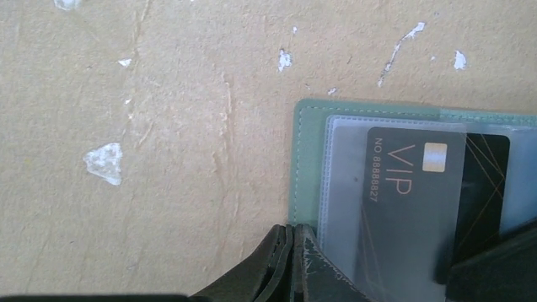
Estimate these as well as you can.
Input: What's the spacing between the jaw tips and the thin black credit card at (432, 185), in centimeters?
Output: 6 cm
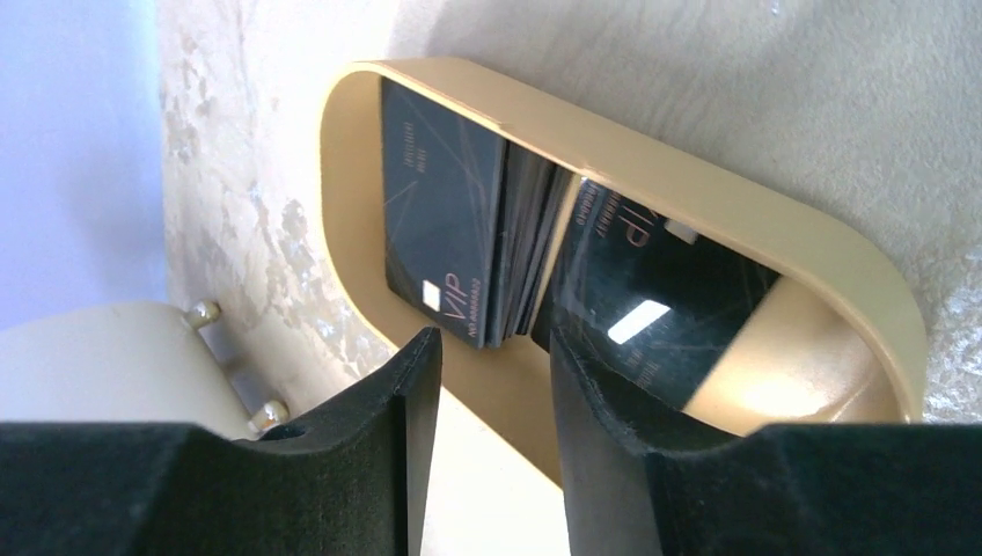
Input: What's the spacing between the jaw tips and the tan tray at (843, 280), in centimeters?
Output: 9 cm
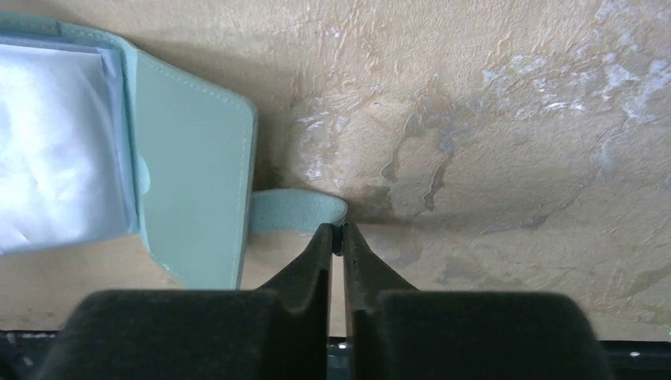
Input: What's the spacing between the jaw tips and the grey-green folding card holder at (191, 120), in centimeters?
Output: 7 cm
